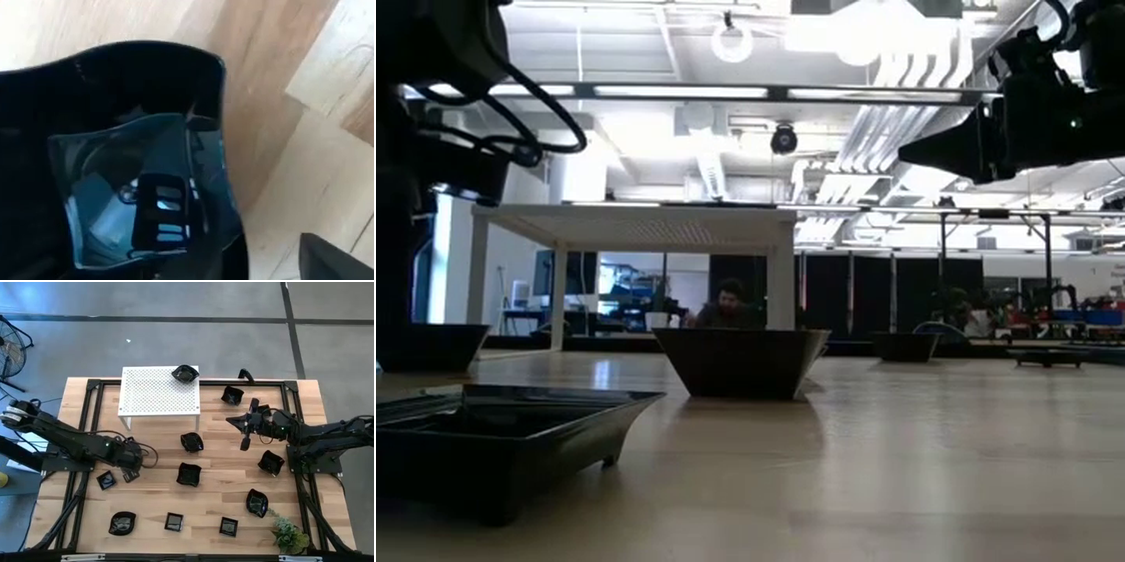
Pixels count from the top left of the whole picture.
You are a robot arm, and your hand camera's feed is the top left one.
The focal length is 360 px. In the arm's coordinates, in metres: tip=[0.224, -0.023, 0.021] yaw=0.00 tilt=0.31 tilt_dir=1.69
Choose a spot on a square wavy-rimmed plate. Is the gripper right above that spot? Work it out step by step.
Square wavy-rimmed plate: pixel (76, 177)
Where the gripper would land: (263, 238)
Error right in the image ≈ -0.059 m
Error up in the image ≈ 0.023 m
Image right, in the arm's axes = (cos(yaw), sin(yaw)) = (cos(0.00), sin(0.00)) = (1.000, 0.000)
Image up, in the arm's axes = (-sin(yaw), cos(yaw)) = (0.000, 1.000)
Move = error right × image right + error up × image up = -0.059 × (1.000, 0.000) + 0.023 × (0.000, 1.000) = (-0.059, 0.023) m
Target = tip + move = (0.224, -0.023) + (-0.059, 0.023) = (0.165, 0.000) m
Length of the move = √((-0.059)² + 0.023²) = 0.063 m
Lined up (within 0.02 m)? 0.063 ≥ 0.02, so no
